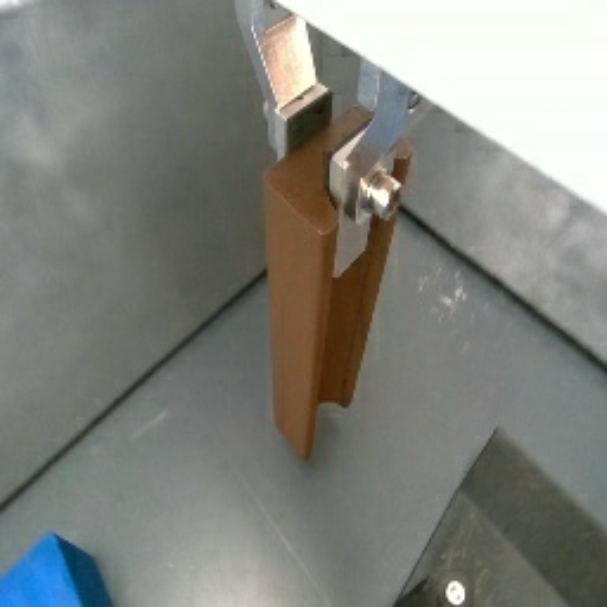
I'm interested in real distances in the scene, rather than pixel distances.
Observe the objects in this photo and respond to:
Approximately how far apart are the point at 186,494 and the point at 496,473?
207mm

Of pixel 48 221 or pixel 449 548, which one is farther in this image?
pixel 48 221

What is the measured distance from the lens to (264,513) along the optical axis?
0.251 meters

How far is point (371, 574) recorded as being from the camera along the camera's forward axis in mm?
233

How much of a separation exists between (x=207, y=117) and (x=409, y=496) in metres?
0.272

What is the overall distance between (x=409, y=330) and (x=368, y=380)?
0.176 feet

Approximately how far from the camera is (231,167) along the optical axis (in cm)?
32.3

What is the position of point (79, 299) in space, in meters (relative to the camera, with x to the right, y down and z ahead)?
(-0.157, -0.003, 0.266)

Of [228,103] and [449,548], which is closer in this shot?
[449,548]

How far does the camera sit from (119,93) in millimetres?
277

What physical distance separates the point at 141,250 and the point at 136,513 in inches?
5.65

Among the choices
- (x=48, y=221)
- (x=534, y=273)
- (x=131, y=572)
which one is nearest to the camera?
(x=131, y=572)

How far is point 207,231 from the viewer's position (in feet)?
1.029

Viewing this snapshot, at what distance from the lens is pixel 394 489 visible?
0.258 meters

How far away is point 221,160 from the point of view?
31.9cm

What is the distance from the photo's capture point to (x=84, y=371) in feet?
0.881

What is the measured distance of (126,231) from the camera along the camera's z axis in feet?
0.922

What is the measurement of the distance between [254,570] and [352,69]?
359 millimetres

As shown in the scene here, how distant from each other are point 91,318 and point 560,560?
1.084 feet

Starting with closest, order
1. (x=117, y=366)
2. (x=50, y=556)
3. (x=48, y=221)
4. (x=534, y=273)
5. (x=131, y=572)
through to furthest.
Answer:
1. (x=50, y=556)
2. (x=131, y=572)
3. (x=48, y=221)
4. (x=117, y=366)
5. (x=534, y=273)

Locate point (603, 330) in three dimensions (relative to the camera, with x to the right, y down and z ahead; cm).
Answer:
(24.5, 1.5, 29.3)

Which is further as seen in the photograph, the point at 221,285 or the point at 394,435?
the point at 221,285

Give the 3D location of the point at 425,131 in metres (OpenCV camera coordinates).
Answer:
(0.130, -0.132, 0.373)
